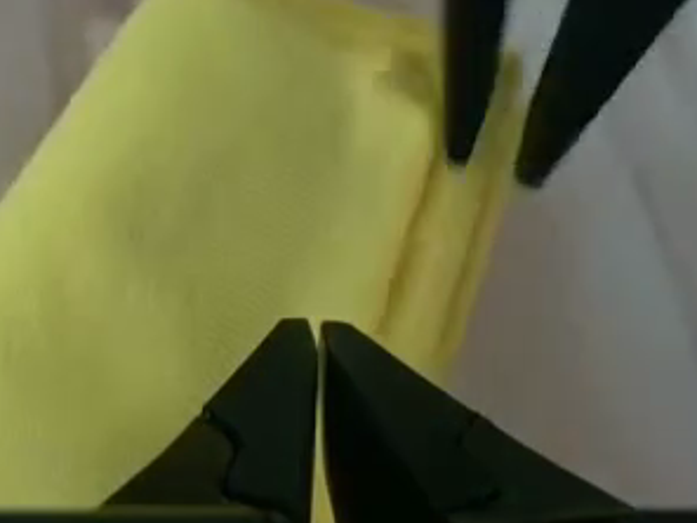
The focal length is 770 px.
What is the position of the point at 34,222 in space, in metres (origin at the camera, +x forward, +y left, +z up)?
(0.145, 0.063, 0.008)

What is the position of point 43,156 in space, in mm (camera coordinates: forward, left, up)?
(153, 64, 22)

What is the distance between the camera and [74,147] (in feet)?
0.51

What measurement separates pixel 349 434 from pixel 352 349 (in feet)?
0.04

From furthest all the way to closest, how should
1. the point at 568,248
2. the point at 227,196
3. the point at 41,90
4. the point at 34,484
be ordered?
1. the point at 568,248
2. the point at 41,90
3. the point at 227,196
4. the point at 34,484

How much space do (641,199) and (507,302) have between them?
0.08 m

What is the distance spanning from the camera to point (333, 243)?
16.8 centimetres

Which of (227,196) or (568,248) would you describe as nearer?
(227,196)

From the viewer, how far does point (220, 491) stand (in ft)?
0.20

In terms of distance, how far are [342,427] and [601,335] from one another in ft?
0.53

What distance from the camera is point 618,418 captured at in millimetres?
221

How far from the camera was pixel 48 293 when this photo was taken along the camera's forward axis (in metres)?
0.14

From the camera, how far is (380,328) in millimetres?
164

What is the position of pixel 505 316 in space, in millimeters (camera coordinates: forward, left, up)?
(219, -42, -15)

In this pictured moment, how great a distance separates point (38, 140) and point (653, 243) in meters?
0.19

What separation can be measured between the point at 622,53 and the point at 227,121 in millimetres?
81

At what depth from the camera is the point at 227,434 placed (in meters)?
0.07

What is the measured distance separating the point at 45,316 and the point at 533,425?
12.9 centimetres

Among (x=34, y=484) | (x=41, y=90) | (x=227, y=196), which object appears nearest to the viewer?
(x=34, y=484)

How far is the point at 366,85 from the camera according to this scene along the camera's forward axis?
183mm

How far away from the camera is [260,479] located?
0.206 feet

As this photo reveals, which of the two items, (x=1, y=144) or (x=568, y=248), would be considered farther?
(x=568, y=248)
